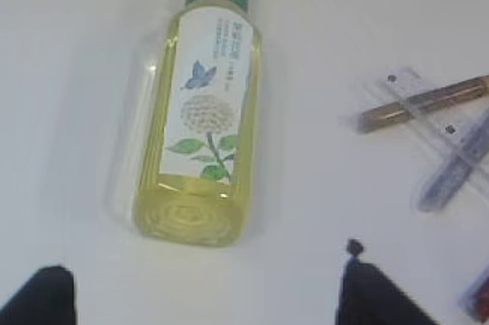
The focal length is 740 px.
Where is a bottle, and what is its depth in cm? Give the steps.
Pixel: (197, 163)
Edge pixels: (156, 84), (257, 102)
Size in pixels = √((257 - 156)² + (102 - 84)²) = 103 px
Real size ≈ 5.7 cm
Depth = focal length · real size / size in pixels = 740 · 5.7 / 103 = 41.0 cm
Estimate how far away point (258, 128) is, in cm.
46.7
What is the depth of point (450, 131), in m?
0.477
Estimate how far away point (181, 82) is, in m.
0.406
